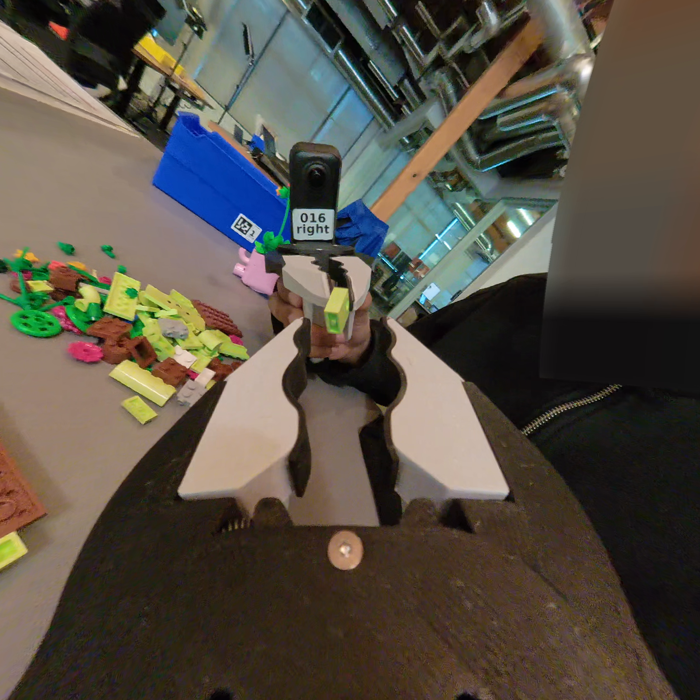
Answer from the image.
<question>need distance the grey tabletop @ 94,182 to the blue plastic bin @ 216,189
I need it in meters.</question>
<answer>0.158 m</answer>
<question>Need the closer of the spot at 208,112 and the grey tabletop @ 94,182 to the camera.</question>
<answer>the grey tabletop @ 94,182</answer>
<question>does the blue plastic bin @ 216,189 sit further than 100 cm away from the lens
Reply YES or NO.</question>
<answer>NO</answer>
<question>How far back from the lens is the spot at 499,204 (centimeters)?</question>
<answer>361.9 cm</answer>
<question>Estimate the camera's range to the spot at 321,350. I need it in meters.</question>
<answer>0.275 m</answer>
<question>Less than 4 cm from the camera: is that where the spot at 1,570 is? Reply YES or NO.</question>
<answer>NO</answer>
